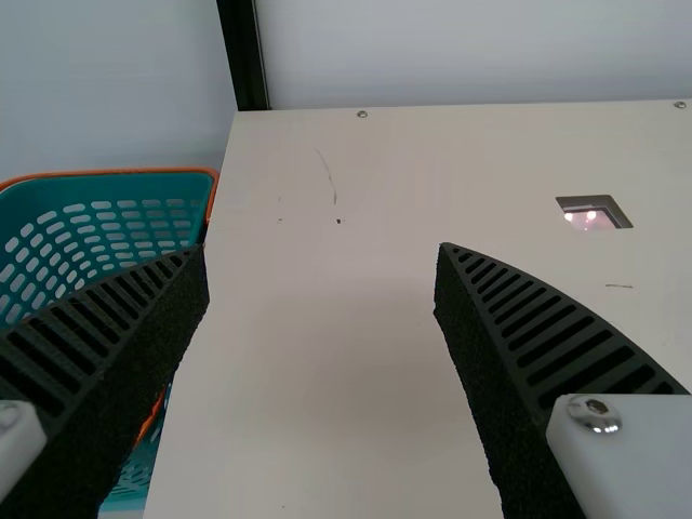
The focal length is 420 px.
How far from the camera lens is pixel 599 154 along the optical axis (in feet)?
1.629

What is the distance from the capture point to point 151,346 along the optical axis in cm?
10.0

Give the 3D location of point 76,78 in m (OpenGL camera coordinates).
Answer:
(-0.361, 0.233, -0.557)

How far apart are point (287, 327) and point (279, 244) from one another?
0.296ft

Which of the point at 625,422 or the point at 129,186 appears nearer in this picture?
the point at 625,422

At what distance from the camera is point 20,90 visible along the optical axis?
565 mm

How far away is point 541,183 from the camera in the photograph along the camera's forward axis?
46.1 cm

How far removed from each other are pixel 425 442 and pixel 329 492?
0.071m

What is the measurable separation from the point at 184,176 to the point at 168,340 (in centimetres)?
48.0

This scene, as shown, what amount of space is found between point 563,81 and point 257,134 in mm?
440

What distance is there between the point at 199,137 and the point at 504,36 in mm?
450

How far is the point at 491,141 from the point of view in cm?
51.2

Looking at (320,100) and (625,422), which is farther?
(320,100)

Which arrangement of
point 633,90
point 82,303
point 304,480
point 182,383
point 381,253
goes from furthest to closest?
point 633,90 → point 381,253 → point 182,383 → point 304,480 → point 82,303

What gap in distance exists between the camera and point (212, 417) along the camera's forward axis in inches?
11.64

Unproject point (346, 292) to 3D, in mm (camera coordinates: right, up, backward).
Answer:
(0, -34, -365)

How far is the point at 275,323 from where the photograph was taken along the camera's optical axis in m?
0.345

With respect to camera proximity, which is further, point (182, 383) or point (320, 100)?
point (320, 100)

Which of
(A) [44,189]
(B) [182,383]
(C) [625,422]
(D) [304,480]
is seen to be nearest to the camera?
(C) [625,422]

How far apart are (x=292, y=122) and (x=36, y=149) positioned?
0.412 m

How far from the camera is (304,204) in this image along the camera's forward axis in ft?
1.430

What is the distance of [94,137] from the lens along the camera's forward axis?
0.623 m

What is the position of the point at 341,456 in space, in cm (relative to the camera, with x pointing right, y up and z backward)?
(-0.3, -13.6, -27.9)
